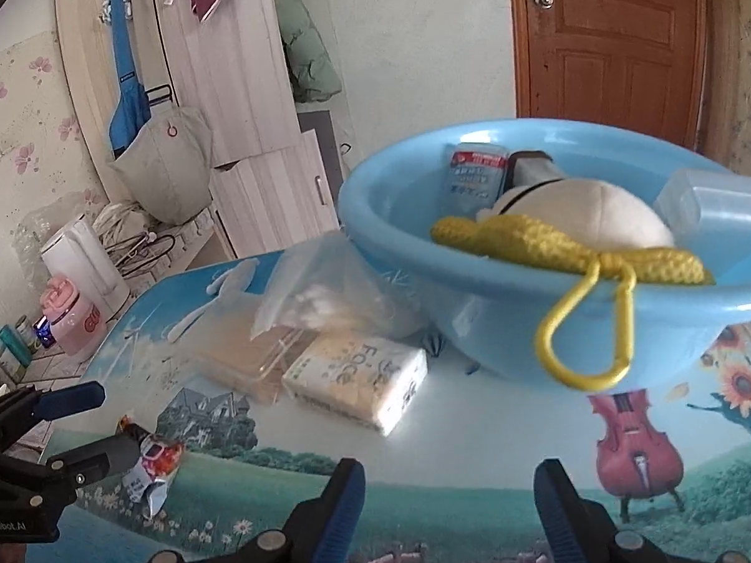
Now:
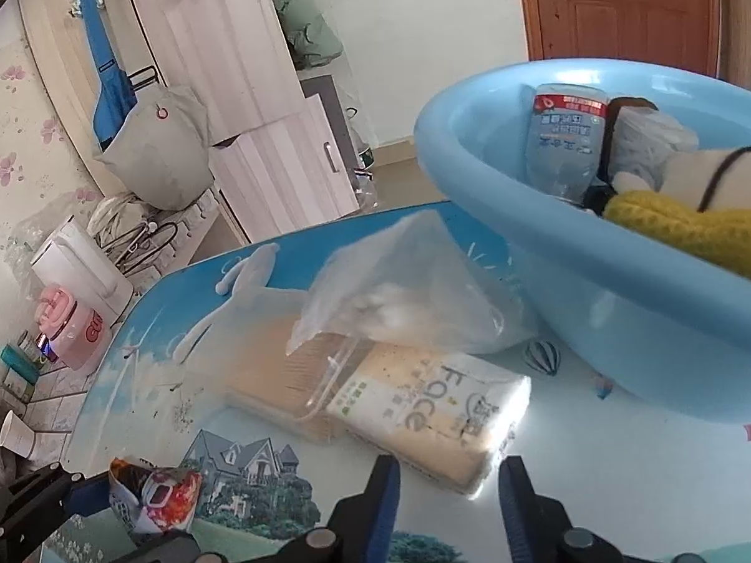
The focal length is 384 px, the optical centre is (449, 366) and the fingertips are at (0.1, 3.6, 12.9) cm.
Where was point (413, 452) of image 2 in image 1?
[341, 396]
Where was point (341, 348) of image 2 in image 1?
[290, 335]
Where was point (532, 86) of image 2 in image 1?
[454, 144]
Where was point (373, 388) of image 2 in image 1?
[315, 360]
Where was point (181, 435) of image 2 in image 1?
[167, 391]
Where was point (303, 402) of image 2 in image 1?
[258, 368]
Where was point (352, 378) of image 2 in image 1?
[301, 356]
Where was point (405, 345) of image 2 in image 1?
[337, 332]
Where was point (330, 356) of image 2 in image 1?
[280, 339]
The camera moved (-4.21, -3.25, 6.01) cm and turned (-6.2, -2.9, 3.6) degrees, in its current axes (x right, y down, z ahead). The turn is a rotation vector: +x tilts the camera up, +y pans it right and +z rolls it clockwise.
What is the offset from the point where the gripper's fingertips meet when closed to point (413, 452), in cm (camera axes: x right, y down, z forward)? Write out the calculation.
Same point in image 1: (341, 396)
Lens distortion: small
Corrected for the turn = (341, 396) rotated by (6.2, 2.9, -3.6) degrees = (363, 360)
Shift in y = 360 - 452 = -92 px
Pixels from centre = 360 - 366 = -6 px
Depth = (focal length * move down - pixels from centre * move ahead) / shift = (384 * (-3.25) - (-6) * 6.01) / (-92) = (-1248 - (-36.06)) / (-92) = -1211.94 / (-92) = 13.2 cm
Right of the camera = (x - centre x) * depth / focal length = (413 - 449) * 13.2 / 384 = -1.2 cm
Down from the camera = (y - centre y) * depth / focal length = (452 - 366) * 13.2 / 384 = 3.0 cm
Offset = (right, down, depth) - fingertips = (-1.2, 3.0, 13.2) - (0.1, 3.6, 12.9) = (-1.3, -0.6, 0.3) cm
If I closed now, would that point be between the fingertips? yes
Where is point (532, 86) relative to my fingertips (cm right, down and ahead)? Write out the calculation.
Same point in image 1: (454, 144)
Lens distortion: too large to triangulate
Depth ≈ 16.9 cm
Right of the camera ≈ 4.7 cm
Down from the camera ≈ -15.7 cm
Offset = (right, down, depth) - fingertips = (4.7, -15.7, 16.9) - (0.1, 3.6, 12.9) = (4.6, -19.3, 4.0) cm
If I closed now, would that point be between the fingertips? no
